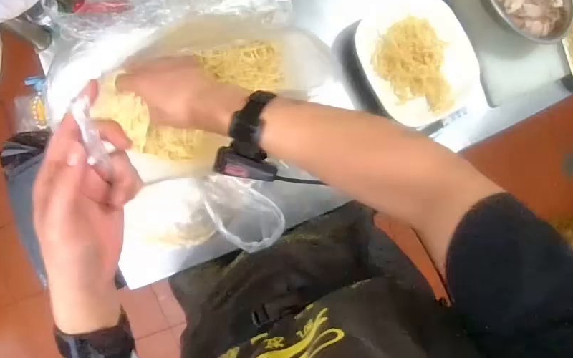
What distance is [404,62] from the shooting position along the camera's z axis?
2.286ft

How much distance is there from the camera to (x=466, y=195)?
34.9 centimetres

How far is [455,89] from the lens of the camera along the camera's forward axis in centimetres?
74.9

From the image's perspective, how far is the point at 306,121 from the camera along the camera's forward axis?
41.7 centimetres

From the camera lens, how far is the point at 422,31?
0.685 meters

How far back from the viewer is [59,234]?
10.67 inches

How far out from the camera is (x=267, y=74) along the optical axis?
26.19 inches

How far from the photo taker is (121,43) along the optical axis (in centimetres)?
62.8
